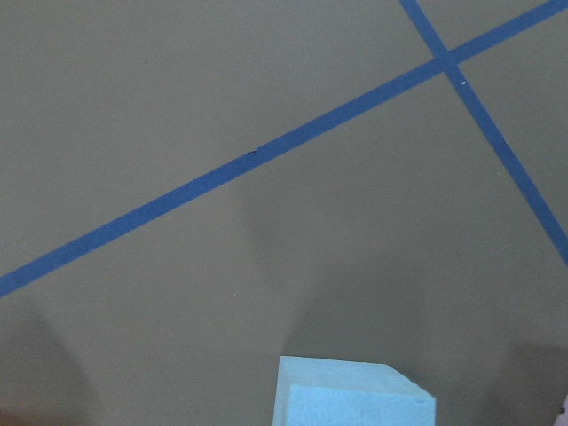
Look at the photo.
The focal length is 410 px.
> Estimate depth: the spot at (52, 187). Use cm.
23.0
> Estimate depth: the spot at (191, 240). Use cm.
23.0
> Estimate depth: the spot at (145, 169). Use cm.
23.5
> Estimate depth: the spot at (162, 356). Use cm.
21.9
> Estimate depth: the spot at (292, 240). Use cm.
23.4
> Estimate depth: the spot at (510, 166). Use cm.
25.0
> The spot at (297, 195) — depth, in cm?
23.8
